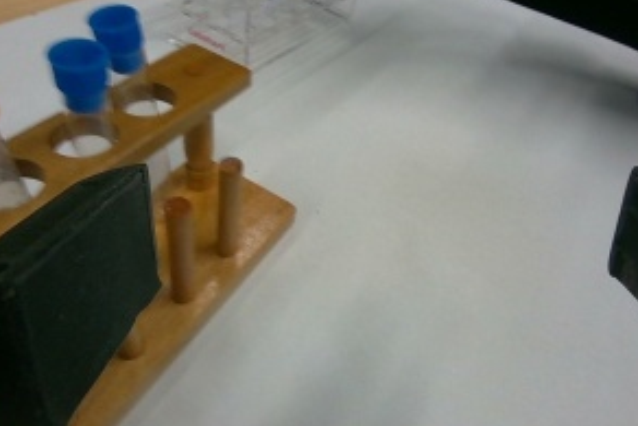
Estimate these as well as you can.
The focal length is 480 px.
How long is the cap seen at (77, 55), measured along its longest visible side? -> approximately 2.2 cm
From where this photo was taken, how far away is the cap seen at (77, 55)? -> approximately 14.0 cm
